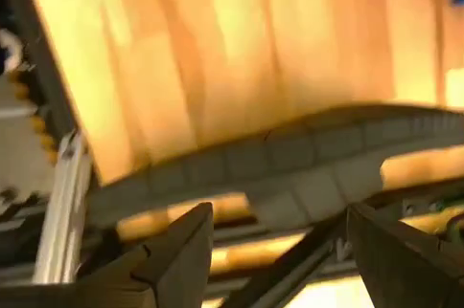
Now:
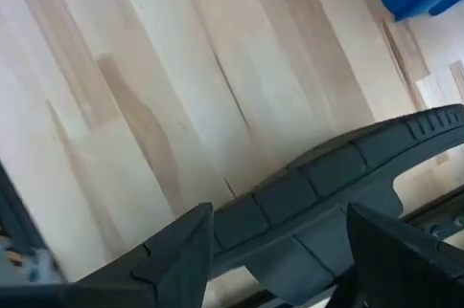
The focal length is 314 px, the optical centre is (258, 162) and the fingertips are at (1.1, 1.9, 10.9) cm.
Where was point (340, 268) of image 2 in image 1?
[318, 217]
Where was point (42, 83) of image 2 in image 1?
out of view
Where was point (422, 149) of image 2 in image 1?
[415, 143]
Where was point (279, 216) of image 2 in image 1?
[279, 165]
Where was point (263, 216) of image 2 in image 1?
[267, 160]
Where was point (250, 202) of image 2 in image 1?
[260, 146]
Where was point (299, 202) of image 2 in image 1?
[299, 158]
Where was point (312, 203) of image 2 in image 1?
[309, 162]
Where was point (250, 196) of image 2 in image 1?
[263, 138]
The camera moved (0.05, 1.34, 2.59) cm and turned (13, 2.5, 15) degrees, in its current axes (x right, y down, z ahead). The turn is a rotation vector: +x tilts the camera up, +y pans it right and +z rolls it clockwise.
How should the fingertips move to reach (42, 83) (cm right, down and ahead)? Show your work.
Match in image 1: out of view, so can't triangulate
Estimated depth ≈ 23.3 cm
Right of the camera ≈ -16.2 cm
Down from the camera ≈ -5.9 cm
Offset = (right, down, depth) - fingertips = (-16.2, -5.9, 23.3) - (1.1, 1.9, 10.9) = (-17.3, -7.8, 12.4) cm
Would the fingertips close on that exact spot? no
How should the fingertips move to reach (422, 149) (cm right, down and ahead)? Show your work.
Match in image 1: (415, 143)
Lens distortion: small
Corrected for the turn = (415, 143) rotated by (-13, -2.5, -15) degrees = (397, 176)
Parallax in y = 176 - 149 = 27 px
Pixels from centre = 176 - 162 = 14 px
Depth = (focal length × move down - pixels from centre × move ahead) / parallax = (314 × 1.34 - 14 × 2.59) / 27 = (420.76 - 36.26) / 27 = 384.5 / 27 = 14.2 cm
Right of the camera = (x - centre x) × depth / focal length = (422 - 258) × 14.2 / 314 = 7.4 cm
Down from the camera = (y - centre y) × depth / focal length = (149 - 162) × 14.2 / 314 = -0.6 cm
Offset = (right, down, depth) - fingertips = (7.4, -0.6, 14.2) - (1.1, 1.9, 10.9) = (6.3, -2.5, 3.3) cm
Would the fingertips close on that exact spot? no
